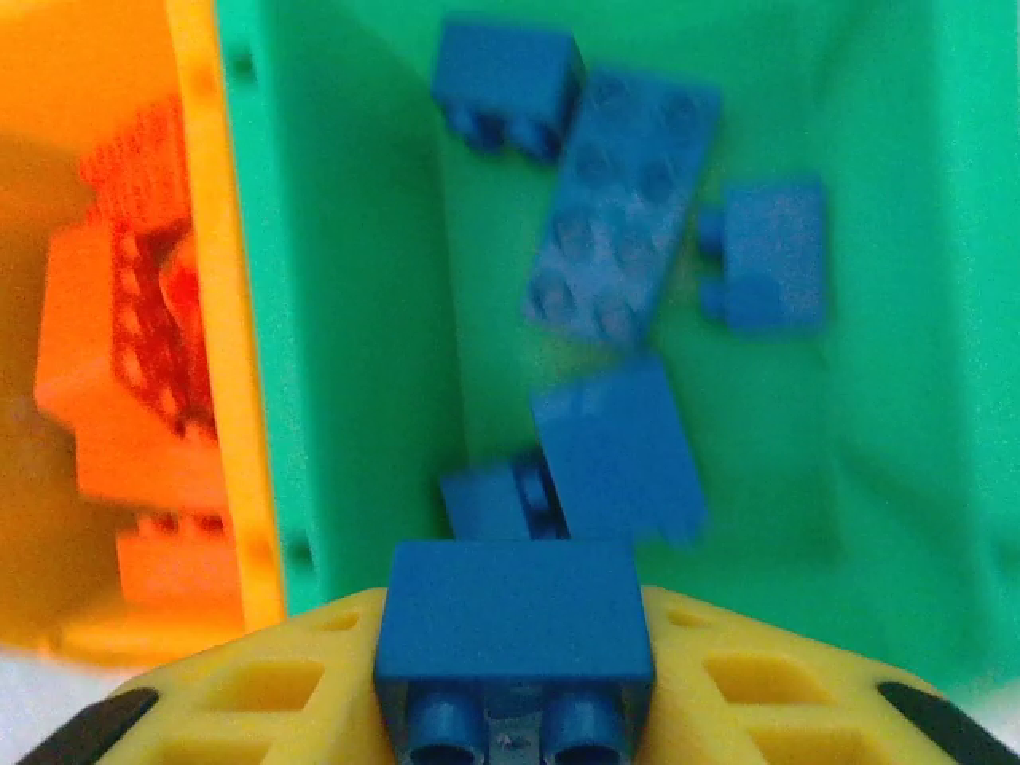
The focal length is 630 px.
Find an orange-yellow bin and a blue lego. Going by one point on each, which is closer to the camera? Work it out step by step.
Orange-yellow bin: pixel (207, 239), depth ≈ 11.8 cm
Blue lego: pixel (512, 614), depth ≈ 7.2 cm
Compare the depths: 7.2 < 11.8
Answer: blue lego
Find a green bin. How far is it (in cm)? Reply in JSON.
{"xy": [360, 317], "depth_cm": 13.5}
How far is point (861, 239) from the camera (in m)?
0.114
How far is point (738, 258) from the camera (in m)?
0.132
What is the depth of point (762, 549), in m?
0.165
